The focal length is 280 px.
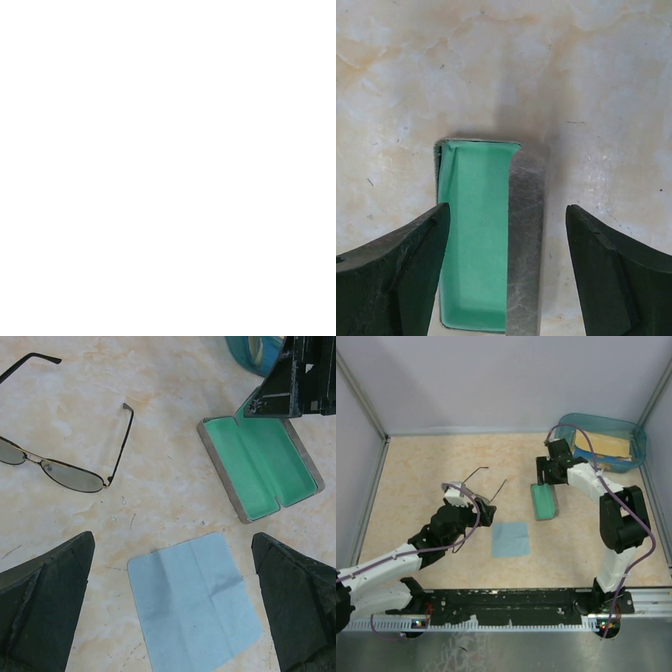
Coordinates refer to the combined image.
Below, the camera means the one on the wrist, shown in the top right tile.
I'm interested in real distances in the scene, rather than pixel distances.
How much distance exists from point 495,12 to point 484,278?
0.205 meters

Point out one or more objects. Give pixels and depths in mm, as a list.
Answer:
- case (475, 239): 225 mm

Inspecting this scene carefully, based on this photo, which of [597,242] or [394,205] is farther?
[394,205]

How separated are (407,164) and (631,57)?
18.3 cm

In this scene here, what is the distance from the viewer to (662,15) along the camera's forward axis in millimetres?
174

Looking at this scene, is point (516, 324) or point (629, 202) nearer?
point (516, 324)

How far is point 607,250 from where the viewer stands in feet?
0.272

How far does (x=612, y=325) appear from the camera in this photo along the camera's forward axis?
0.079 m

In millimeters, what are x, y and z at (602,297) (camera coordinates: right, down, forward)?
(32, 42, 87)

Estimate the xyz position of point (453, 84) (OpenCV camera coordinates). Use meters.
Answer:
(-0.037, -0.061, 0.202)

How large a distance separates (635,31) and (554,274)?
191mm

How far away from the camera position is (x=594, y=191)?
20.6 centimetres

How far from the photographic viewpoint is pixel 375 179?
226 mm

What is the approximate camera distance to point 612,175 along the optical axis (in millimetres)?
201

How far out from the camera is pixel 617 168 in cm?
20.0

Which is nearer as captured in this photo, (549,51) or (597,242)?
(597,242)

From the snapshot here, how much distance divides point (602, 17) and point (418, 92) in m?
0.139

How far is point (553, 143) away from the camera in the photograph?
0.662 feet
